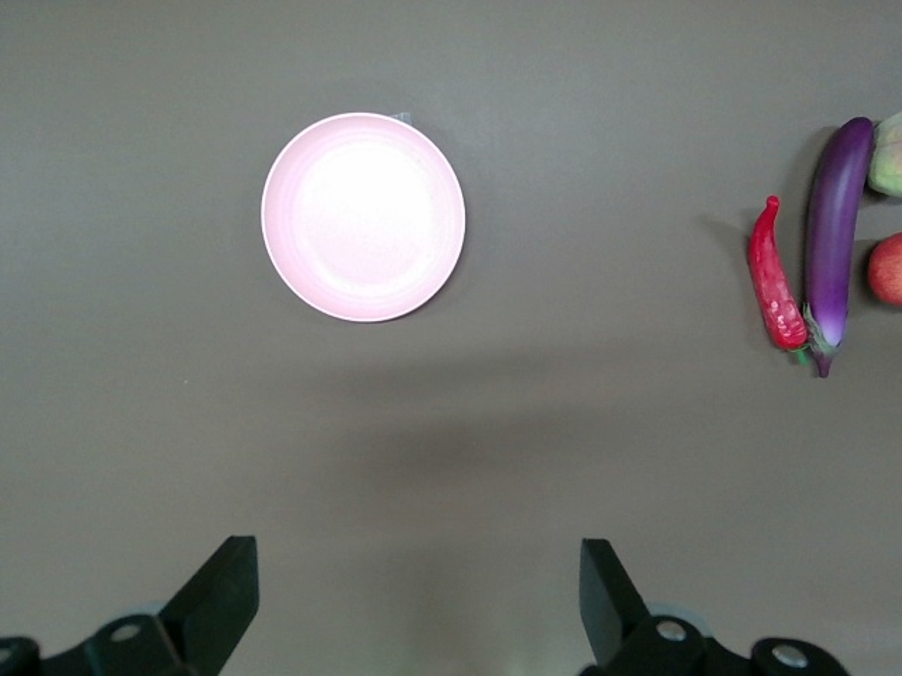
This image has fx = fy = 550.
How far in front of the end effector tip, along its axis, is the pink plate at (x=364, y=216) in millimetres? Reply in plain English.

Ignoring sideways offset, the pink plate is ahead of the fingertips along the gripper's axis by 393 mm.

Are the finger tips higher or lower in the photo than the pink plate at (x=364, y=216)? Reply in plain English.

In the photo, the finger tips appear lower than the pink plate at (x=364, y=216).

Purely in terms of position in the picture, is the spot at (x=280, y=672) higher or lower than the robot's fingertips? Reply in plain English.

In the picture, the spot at (x=280, y=672) appears lower than the robot's fingertips.

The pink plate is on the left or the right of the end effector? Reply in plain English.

The pink plate is positioned to the gripper's left.

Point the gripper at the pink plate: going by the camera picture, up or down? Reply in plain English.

Pointing the TCP at the pink plate means moving it in the image up.

